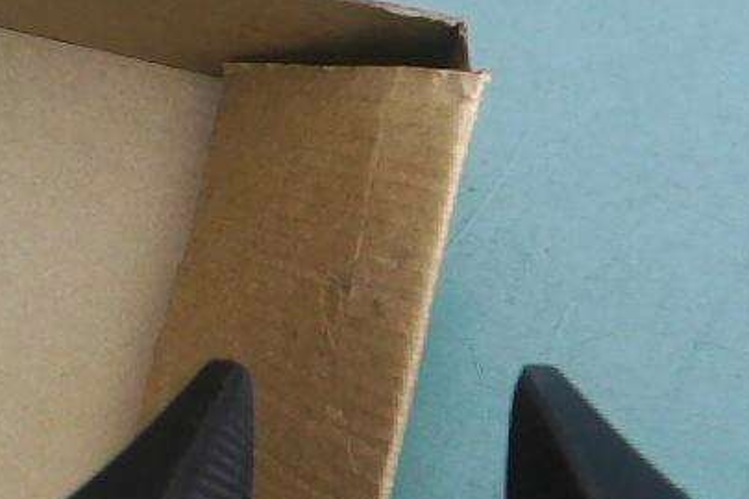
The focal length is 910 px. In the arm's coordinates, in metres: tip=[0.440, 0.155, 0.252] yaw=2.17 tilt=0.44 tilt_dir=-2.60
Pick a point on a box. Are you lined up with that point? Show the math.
Box: at (87, 170)
Where the gripper would land: (359, 333)
Offset right in the picture ≈ -0.084 m
Offset up in the picture ≈ 0.048 m
Picture right, in the arm's axes = (cos(yaw), sin(yaw)) = (cos(2.17), sin(2.17)) = (-0.564, 0.826)
Picture up, in the arm's axes = (-sin(yaw), cos(yaw)) = (-0.826, -0.564)
Move = offset right * picture right + offset up * picture up = -0.084 * (-0.564, 0.826) + 0.048 * (-0.826, -0.564) = (0.008, -0.096) m
Target = tip + move = (0.440, 0.155) + (0.008, -0.096) = (0.448, 0.059) m
Length of the move = sqrt(0.008^2 + (-0.096)^2) = 0.096 m
Lined up (within 0.02 m)? 0.096 >= 0.02, so no
